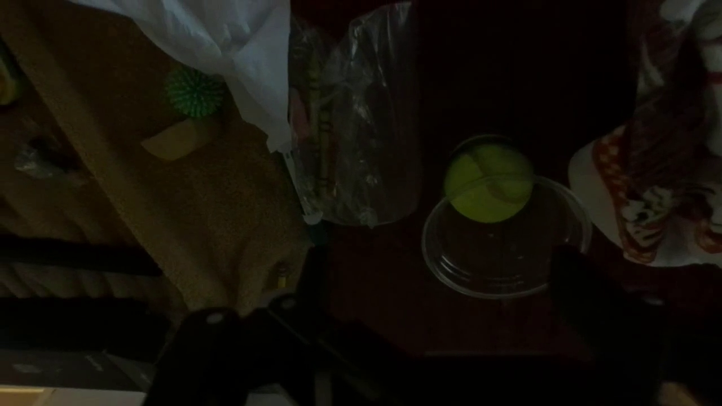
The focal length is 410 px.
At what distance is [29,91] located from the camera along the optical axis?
32.4 centimetres

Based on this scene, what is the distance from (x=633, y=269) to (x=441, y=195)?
194 mm

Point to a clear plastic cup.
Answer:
[501, 256]

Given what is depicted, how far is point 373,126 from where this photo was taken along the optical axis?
29.0 centimetres

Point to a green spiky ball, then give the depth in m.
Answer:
[194, 91], 0.290 m

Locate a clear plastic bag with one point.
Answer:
[366, 141]

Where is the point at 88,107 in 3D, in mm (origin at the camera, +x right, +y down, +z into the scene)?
(-219, -78, 328)

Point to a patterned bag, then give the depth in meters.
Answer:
[665, 208], 0.249 meters

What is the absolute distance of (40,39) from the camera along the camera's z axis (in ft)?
0.980

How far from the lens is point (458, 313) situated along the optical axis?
432mm

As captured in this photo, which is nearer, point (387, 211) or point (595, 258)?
point (387, 211)

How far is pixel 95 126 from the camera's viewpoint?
336 mm

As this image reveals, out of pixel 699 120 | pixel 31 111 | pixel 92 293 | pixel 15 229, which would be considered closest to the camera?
pixel 699 120

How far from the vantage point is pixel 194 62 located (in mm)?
268

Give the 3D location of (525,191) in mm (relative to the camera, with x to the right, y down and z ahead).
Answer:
(109, -10, 279)

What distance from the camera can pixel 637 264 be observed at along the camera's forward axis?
373 mm

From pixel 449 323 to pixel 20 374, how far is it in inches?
19.30

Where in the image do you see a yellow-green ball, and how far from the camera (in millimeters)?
(489, 188), 276 millimeters

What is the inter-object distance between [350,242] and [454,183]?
14.2 centimetres

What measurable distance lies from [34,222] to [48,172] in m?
0.089

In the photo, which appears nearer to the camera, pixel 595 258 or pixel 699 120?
pixel 699 120

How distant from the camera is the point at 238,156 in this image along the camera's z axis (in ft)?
1.135
